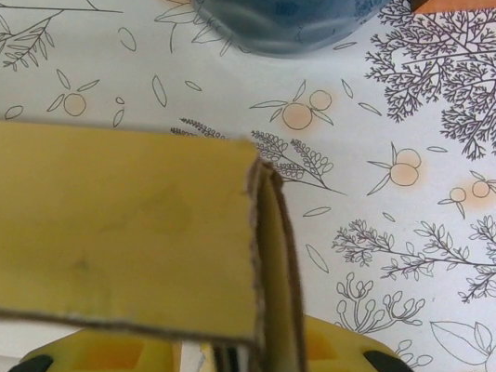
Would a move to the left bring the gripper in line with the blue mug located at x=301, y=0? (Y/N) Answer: N
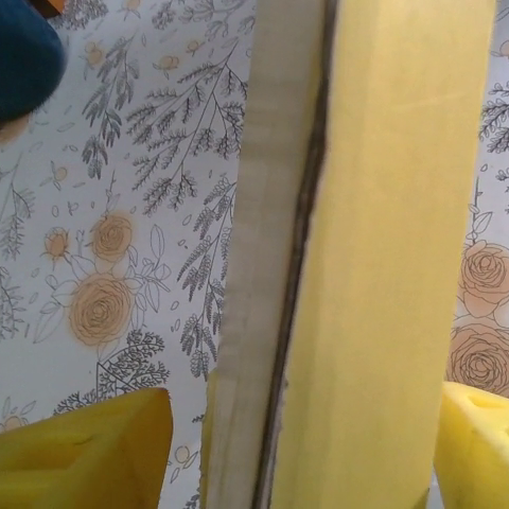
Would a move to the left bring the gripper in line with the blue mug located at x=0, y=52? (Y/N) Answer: Y
